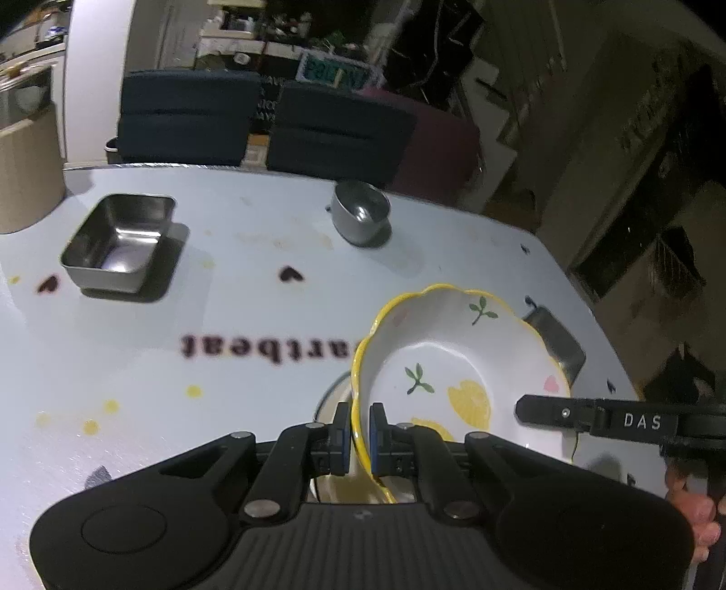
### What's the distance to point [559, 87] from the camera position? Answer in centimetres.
166.6 cm

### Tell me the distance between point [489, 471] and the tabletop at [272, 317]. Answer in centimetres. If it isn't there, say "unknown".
28.9 cm

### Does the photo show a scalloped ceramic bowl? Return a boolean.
True

